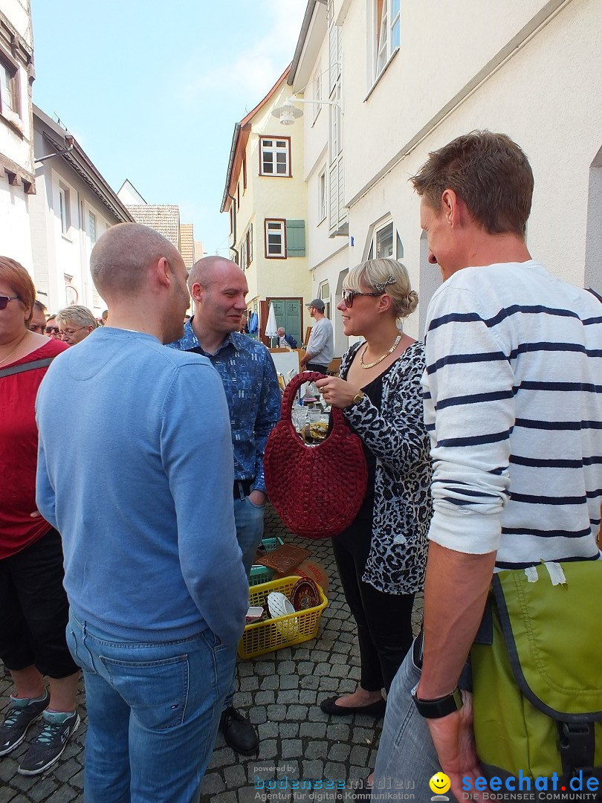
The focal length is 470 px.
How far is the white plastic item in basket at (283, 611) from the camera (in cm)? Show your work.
Edges: (275, 591), (291, 639)
Physical size ≈ 30.3 cm
Apparent size = √((291 − 275)² + (639 − 591)²) = 51 px
Depth = focal length × physical size ÷ apparent size = 470 × 30.3 ÷ 51 = 279.2 cm
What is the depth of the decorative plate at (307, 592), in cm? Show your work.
Edges: (304, 577), (304, 610)
Physical size ≈ 21.0 cm
Apparent size = 610 − 577 = 33 px
Depth = focal length × physical size ÷ apparent size = 470 × 21.0 ÷ 33 = 299.1 cm
